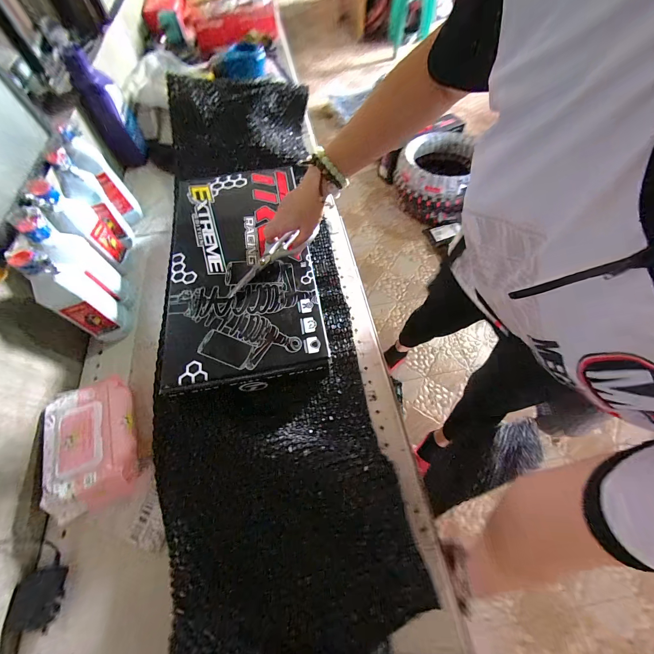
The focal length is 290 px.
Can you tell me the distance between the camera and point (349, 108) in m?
2.31

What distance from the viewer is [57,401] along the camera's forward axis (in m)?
0.45

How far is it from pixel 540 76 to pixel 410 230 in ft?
5.47

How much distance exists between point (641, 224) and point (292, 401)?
42.2cm

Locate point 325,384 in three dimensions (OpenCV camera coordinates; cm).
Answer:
(-0.3, 9.5, 48.4)

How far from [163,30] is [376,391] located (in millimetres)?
1628

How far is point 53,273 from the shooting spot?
40.0 centimetres

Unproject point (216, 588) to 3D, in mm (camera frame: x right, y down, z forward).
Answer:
(-129, 306, 338)

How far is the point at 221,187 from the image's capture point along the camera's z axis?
61.9 centimetres

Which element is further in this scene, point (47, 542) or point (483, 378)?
point (483, 378)

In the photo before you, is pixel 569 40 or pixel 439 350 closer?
pixel 569 40

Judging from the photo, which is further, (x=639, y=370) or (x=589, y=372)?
(x=589, y=372)

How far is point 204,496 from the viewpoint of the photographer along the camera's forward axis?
0.40 m

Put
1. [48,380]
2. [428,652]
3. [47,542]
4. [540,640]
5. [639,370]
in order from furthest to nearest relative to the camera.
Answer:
1. [540,640]
2. [48,380]
3. [47,542]
4. [428,652]
5. [639,370]

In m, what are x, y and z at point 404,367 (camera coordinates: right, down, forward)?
(0.354, 0.187, 1.329)

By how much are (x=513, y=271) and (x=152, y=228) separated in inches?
29.54

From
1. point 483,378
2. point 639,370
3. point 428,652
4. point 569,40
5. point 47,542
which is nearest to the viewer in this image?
point 569,40

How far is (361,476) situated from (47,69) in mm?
1075

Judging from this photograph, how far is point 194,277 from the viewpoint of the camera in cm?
50.2

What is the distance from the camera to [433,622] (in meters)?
0.33

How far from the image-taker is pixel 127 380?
1.660ft

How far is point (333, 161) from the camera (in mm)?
411

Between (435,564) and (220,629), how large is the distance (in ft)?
0.85
